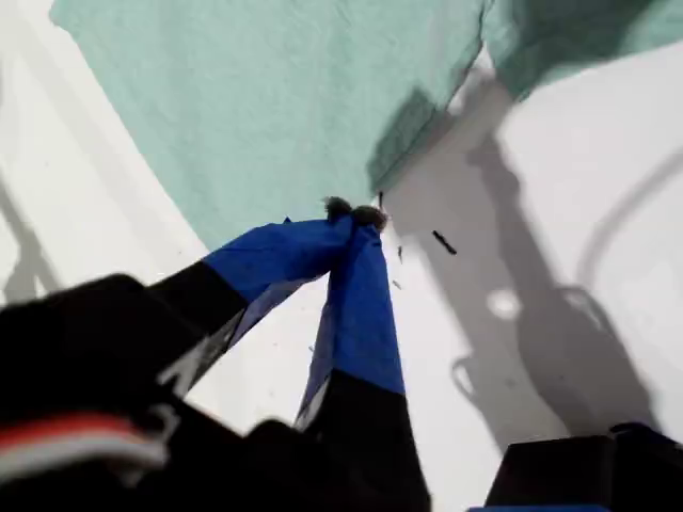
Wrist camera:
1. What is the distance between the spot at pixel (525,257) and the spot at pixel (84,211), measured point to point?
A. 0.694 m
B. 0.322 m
B
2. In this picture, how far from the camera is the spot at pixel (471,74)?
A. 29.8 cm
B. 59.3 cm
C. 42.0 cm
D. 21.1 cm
D
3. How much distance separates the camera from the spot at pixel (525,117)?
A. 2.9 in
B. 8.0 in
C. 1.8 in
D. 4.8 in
B
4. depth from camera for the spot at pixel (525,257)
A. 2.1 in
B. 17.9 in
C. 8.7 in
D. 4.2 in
C
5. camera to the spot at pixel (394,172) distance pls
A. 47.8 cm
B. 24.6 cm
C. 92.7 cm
B
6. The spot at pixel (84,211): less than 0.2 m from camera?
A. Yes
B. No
B
